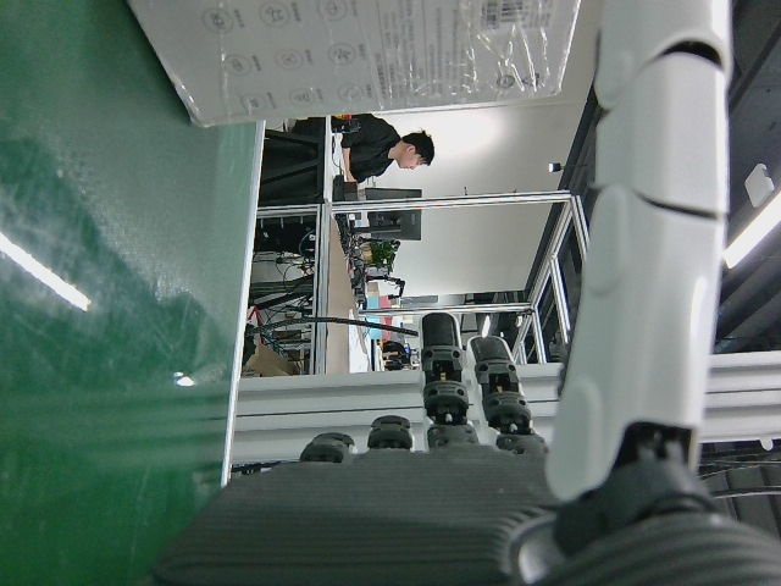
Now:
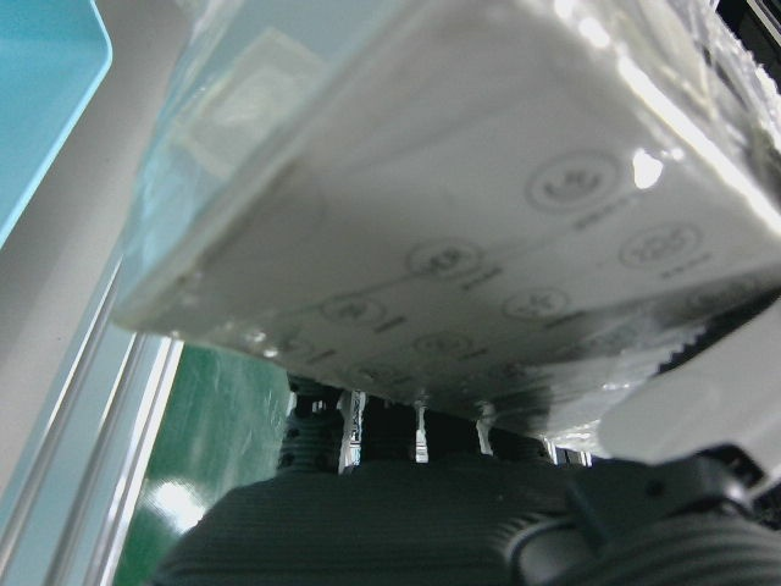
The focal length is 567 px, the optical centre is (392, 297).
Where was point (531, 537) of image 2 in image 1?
on the gripper
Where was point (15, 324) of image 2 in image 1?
out of view
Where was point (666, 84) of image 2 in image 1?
out of view
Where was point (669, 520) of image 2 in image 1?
on the gripper
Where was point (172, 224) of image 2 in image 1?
out of view
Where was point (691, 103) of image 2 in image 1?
out of view
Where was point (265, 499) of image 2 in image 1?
on the gripper
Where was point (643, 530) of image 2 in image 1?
on the gripper
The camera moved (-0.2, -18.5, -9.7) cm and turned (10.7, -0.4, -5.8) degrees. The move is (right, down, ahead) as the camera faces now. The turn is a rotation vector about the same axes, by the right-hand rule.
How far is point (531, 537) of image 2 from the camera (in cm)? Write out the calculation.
Same point in image 1: it moves with the camera, so can't triangulate
Estimated depth ≈ 7.4 cm
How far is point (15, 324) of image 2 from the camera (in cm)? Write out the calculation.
Same point in image 1: out of view, so can't triangulate
Estimated depth ≈ 39.6 cm
